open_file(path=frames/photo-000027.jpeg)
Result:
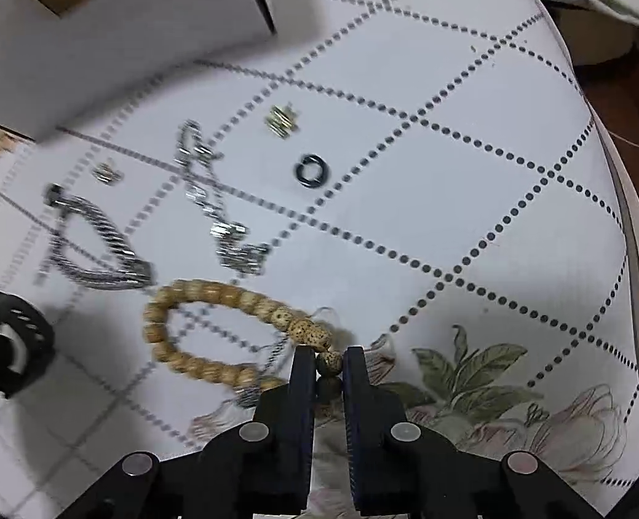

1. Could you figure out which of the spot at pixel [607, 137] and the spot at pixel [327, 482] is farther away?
spot at pixel [607, 137]
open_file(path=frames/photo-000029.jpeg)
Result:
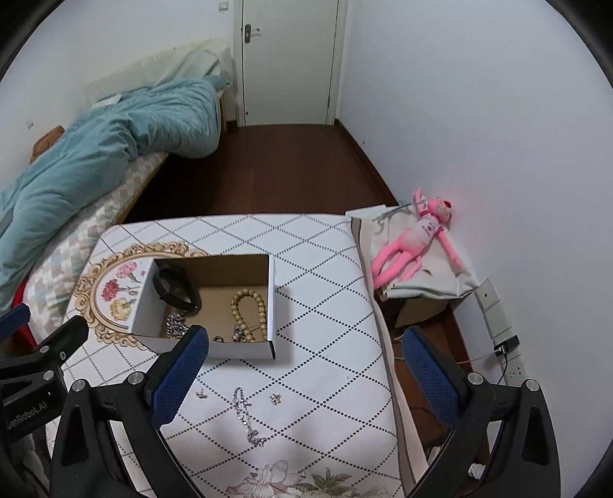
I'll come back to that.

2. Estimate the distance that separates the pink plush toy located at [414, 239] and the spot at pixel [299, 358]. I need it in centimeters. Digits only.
61.1
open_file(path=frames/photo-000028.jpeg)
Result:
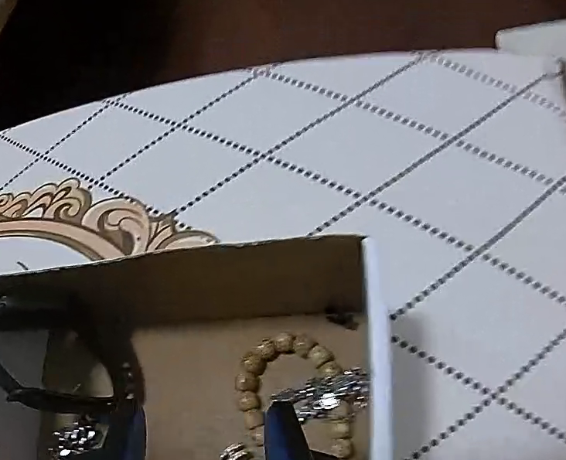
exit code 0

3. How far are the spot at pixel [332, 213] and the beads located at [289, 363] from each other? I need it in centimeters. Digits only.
7.9
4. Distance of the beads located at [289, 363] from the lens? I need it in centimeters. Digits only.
20.7
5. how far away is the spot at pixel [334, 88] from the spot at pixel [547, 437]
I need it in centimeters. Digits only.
22.0
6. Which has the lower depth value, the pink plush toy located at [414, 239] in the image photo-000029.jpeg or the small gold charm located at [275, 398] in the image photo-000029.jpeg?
small gold charm
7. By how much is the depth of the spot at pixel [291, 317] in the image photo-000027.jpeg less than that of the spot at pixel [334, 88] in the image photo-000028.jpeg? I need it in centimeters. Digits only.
13.2
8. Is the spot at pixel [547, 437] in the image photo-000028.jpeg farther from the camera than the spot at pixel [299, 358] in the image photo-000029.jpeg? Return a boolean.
false
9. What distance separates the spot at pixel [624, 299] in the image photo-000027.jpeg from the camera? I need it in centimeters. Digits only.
13.0
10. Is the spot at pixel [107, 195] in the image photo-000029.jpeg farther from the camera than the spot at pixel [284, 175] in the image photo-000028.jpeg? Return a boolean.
true
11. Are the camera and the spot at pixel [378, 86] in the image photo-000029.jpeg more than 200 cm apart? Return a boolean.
false
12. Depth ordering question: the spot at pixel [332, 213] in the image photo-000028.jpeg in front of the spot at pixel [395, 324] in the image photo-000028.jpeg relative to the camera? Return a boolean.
false
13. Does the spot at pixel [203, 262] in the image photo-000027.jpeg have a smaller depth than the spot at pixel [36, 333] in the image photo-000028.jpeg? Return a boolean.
true
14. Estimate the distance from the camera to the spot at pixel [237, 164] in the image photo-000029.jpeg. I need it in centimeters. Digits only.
144.4
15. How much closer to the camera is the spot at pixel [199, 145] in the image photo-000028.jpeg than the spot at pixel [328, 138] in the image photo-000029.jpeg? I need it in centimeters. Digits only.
153.9
